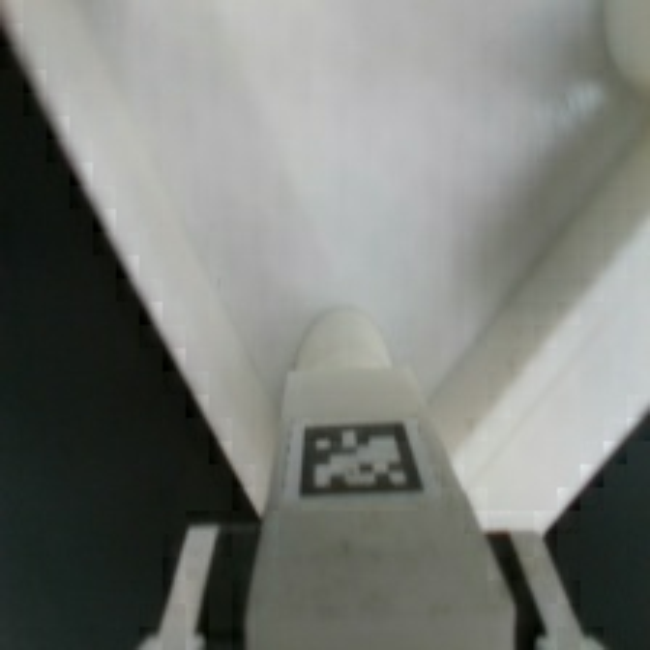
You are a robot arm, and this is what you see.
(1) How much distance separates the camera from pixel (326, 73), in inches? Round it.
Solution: It's roughly 5 inches from the lens.
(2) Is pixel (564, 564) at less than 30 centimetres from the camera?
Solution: Yes.
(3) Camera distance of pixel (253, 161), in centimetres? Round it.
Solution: Around 14 centimetres.
